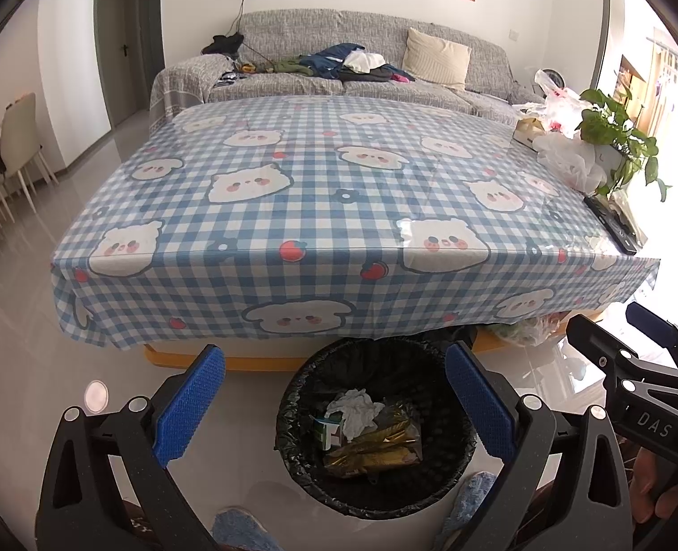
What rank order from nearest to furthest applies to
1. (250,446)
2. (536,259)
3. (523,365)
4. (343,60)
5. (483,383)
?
(483,383) < (536,259) < (250,446) < (523,365) < (343,60)

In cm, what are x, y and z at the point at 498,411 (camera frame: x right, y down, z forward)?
(4.9, 4.2, 6.6)

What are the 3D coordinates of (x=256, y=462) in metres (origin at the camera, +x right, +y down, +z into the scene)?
(-0.178, 0.409, 0.480)

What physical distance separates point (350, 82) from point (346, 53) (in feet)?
0.89

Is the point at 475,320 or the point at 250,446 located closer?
the point at 475,320

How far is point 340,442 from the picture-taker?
1.343 feet

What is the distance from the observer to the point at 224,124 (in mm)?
458

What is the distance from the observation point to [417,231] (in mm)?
267

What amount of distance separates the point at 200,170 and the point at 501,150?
0.59 metres

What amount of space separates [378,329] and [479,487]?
47.8cm

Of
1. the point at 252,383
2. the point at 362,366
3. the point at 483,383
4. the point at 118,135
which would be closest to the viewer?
the point at 483,383

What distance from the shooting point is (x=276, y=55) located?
1.22 metres

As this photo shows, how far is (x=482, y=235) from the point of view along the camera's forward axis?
10.77 inches

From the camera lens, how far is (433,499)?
9.92 inches

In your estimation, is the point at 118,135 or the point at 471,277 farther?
the point at 118,135

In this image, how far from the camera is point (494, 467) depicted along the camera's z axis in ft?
1.53

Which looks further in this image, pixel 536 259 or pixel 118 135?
pixel 118 135

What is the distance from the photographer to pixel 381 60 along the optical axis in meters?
1.16

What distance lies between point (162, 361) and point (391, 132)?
620mm

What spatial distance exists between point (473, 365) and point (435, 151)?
423mm

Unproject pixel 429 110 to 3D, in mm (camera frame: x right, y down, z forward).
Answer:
(249, -448, 621)

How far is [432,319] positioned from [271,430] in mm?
440

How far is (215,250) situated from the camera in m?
0.23
